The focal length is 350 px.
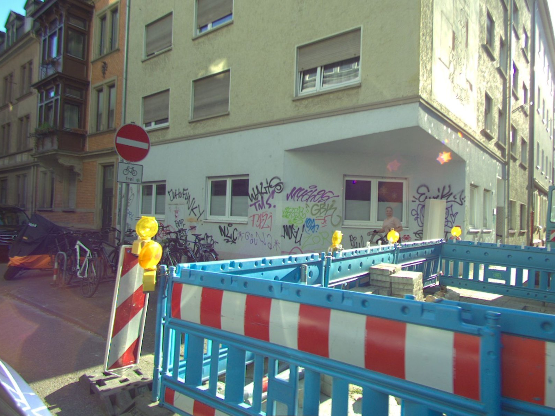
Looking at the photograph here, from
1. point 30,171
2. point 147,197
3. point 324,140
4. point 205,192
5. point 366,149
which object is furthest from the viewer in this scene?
point 30,171

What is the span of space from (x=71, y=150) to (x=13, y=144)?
32.6 feet

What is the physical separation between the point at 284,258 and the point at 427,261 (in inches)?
138

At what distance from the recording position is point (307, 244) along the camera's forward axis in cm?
898

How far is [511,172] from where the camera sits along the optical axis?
44.7 feet

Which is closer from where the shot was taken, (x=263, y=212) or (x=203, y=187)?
(x=263, y=212)

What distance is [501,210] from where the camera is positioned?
13.3m

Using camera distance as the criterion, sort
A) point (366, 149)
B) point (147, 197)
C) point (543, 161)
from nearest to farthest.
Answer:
1. point (366, 149)
2. point (147, 197)
3. point (543, 161)

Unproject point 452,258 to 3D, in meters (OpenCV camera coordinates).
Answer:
(3.72, 1.04, 7.24)

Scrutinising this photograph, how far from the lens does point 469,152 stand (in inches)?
374

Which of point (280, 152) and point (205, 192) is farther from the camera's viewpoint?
point (205, 192)

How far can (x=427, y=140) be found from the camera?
315 inches

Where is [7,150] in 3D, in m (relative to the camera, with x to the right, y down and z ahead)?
(-17.67, -3.67, 23.06)

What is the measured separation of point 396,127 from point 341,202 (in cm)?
254

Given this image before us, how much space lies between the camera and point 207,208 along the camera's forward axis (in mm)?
10878

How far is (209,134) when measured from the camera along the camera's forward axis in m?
10.7

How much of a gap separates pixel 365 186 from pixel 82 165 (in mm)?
12754

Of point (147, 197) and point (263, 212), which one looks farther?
point (147, 197)

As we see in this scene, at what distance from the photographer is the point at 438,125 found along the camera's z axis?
773cm

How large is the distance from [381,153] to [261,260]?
423 cm

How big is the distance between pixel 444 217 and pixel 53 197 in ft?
59.2

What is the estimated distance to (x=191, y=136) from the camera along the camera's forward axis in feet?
36.9

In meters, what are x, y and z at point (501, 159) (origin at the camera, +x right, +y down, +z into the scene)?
(8.34, -1.73, 12.67)
